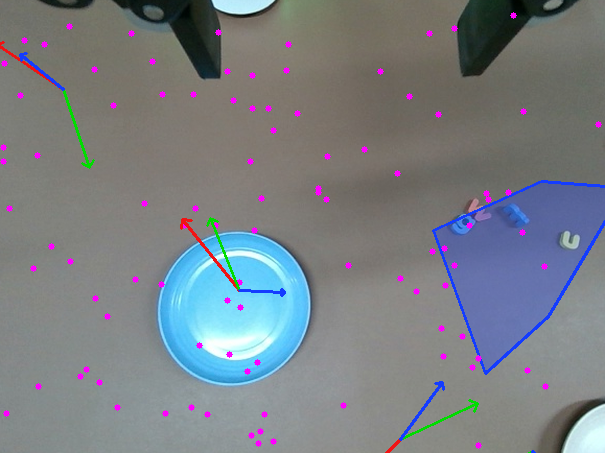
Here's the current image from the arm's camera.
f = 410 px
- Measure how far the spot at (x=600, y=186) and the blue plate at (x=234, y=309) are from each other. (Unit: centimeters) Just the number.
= 57.9
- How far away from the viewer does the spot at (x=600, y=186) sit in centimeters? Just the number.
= 60.4
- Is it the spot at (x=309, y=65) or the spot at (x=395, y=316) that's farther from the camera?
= spot at (x=309, y=65)
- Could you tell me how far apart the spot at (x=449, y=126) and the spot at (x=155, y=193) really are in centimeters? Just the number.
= 46.4
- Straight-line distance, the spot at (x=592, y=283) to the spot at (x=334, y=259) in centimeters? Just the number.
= 37.1
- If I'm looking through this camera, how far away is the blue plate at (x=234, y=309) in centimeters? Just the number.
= 54.9
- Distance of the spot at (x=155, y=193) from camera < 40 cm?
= no
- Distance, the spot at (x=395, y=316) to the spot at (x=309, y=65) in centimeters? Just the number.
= 42.0
